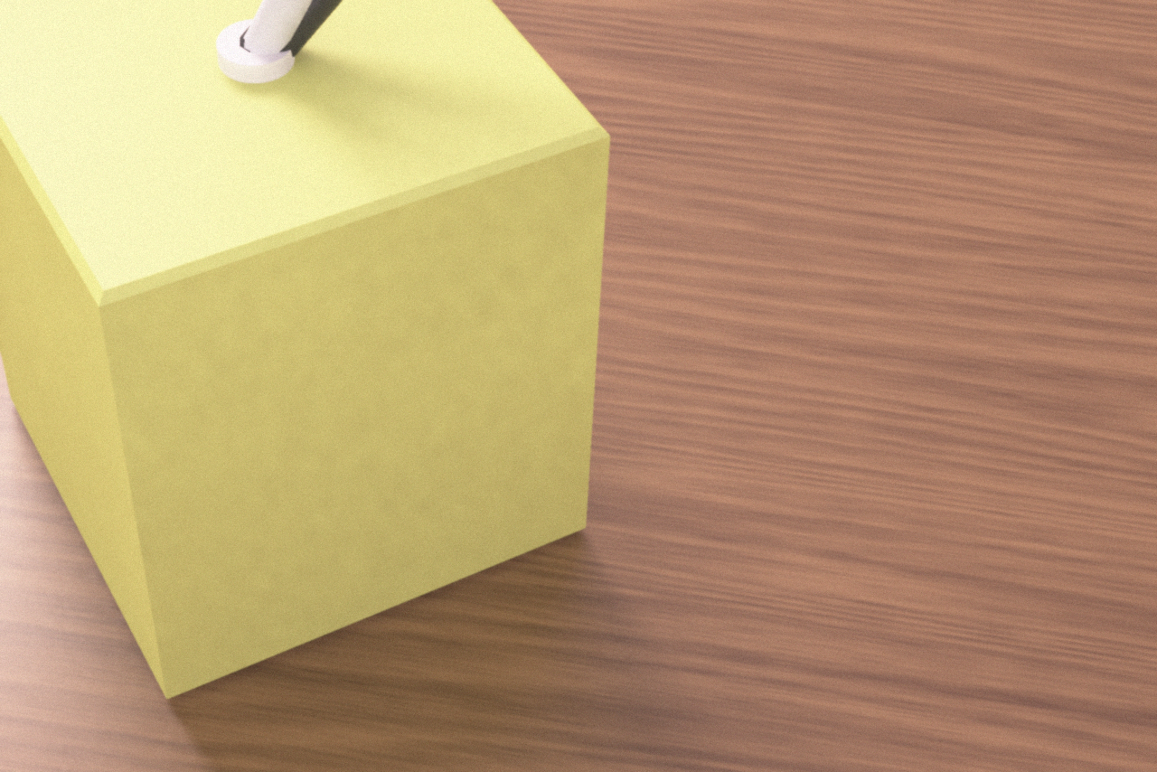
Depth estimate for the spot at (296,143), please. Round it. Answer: The distance between the lens and the spot at (296,143) is 0.47 metres.
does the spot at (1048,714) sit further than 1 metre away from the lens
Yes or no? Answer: No.
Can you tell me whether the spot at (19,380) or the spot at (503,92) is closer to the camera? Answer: In the comparison between the spot at (19,380) and the spot at (503,92), the closer to the camera is the spot at (503,92).
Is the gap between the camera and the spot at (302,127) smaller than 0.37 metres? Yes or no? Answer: No.
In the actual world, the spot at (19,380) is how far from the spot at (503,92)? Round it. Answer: Taking depth into account, the spot at (19,380) and the spot at (503,92) are 0.17 metres apart.
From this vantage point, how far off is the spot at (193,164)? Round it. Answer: The spot at (193,164) sits 0.46 metres from the camera.
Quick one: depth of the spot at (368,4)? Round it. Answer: The depth of the spot at (368,4) is 0.50 metres.
